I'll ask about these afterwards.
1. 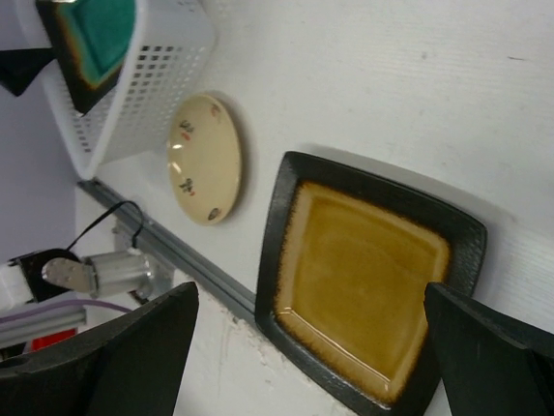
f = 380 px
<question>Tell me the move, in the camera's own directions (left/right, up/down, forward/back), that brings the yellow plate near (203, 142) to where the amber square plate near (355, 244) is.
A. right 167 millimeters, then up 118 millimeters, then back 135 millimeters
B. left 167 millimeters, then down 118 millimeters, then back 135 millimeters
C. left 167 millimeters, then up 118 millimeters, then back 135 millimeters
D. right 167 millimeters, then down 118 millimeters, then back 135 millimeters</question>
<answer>D</answer>
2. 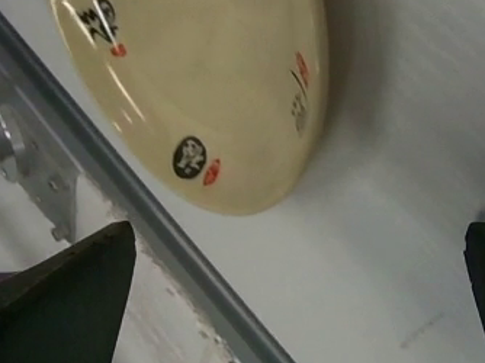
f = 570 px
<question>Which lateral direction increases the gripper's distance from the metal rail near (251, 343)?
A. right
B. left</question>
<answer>A</answer>
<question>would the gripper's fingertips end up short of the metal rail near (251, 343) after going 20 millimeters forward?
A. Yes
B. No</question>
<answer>A</answer>
